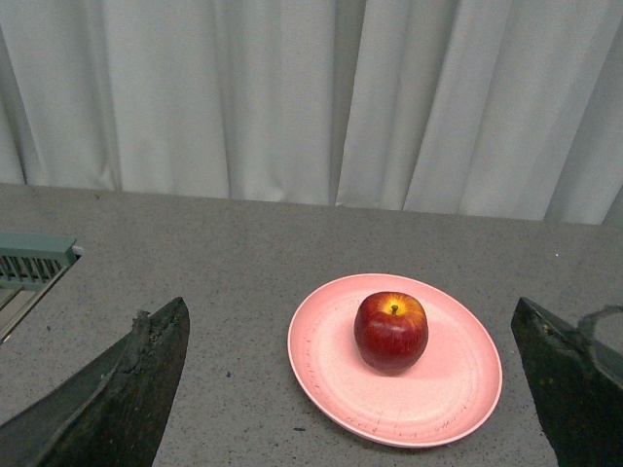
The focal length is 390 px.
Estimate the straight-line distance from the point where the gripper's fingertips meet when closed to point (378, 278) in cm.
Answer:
42.0

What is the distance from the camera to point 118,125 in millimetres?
671

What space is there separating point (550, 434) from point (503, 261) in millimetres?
586

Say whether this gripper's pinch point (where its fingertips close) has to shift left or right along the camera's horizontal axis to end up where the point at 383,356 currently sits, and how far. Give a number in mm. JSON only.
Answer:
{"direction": "right", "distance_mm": 61}

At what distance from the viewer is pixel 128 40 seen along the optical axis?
23.29 inches

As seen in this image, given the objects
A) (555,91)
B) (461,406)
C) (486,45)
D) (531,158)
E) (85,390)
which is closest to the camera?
(85,390)

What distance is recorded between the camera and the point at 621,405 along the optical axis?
0.068m

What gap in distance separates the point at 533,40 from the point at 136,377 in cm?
68.7

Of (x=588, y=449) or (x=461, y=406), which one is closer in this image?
(x=588, y=449)

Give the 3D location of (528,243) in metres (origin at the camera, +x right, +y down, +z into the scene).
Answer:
(0.372, 0.008, 0.661)

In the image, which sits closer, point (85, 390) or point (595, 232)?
point (85, 390)

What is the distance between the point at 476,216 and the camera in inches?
28.75

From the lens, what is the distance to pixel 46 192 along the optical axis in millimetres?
730

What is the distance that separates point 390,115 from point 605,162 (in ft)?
1.281

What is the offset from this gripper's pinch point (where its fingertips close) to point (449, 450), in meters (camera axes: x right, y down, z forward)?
(0.117, 0.176, 0.252)

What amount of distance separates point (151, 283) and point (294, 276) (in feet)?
0.642

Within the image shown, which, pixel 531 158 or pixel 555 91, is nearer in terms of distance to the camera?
pixel 555 91

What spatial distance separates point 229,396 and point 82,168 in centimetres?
56.9

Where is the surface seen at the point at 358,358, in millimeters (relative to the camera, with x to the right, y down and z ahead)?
(53, 132, 428)

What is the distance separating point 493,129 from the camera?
64.3cm

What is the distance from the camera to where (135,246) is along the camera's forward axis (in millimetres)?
598

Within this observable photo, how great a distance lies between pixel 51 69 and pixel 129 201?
242 millimetres

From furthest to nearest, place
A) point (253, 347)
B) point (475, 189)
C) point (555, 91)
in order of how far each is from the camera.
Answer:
point (475, 189) → point (555, 91) → point (253, 347)

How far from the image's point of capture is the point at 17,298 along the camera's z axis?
579 mm

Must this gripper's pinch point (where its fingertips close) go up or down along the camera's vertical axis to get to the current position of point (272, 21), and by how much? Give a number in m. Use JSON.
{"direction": "up", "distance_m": 0.339}

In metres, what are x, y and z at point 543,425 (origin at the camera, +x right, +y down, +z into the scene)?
(0.053, 0.043, 0.088)

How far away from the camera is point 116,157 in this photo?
72.8 centimetres
